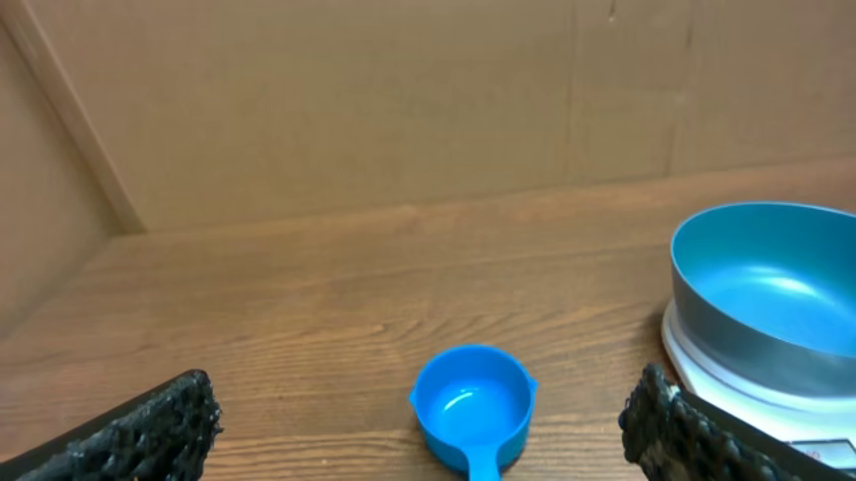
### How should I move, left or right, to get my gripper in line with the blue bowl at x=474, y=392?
right

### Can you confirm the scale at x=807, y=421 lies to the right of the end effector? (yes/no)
yes

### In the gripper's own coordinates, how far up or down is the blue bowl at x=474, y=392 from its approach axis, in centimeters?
19.9 centimeters down

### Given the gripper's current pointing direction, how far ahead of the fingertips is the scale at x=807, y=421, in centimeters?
13.8 centimeters

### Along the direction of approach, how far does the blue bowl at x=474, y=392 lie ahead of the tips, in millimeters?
198 millimeters

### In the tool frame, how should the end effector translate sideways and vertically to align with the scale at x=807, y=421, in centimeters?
25.5 centimeters right / 16.5 centimeters down

